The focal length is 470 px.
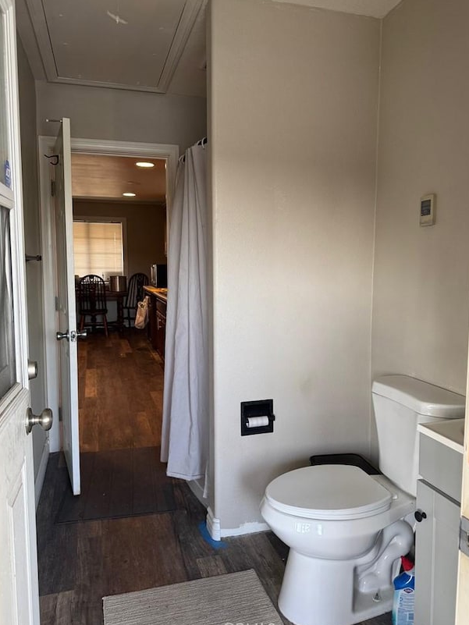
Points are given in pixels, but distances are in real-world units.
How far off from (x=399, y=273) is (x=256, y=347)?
28.3 inches

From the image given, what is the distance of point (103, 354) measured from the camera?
630cm

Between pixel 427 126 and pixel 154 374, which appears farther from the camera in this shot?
pixel 154 374

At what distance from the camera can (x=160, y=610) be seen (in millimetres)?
1732

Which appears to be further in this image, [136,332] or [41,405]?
[136,332]

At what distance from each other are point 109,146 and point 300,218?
1.41m

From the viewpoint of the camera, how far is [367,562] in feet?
5.78

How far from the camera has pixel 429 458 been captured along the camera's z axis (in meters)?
1.33

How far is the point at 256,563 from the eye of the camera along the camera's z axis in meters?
2.00

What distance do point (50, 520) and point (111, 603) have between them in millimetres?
724

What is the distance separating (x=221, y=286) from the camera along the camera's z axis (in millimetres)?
2073

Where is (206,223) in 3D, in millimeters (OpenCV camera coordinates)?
(-142, -449, 2341)

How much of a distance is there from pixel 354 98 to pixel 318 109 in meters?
0.19

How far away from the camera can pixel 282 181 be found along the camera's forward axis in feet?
6.94

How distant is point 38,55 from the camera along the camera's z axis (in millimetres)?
2418

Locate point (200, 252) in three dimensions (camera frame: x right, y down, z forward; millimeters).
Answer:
(-180, -315, 2435)

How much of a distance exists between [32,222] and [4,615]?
2.21m

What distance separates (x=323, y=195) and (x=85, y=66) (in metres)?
1.53

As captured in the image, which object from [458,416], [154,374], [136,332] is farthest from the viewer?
[136,332]

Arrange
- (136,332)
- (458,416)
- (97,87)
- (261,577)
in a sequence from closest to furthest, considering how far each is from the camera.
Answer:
(458,416), (261,577), (97,87), (136,332)

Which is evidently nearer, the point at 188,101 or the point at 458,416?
the point at 458,416

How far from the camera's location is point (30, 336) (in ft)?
8.28

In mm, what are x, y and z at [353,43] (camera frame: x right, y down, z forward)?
(554, -1249, 2142)
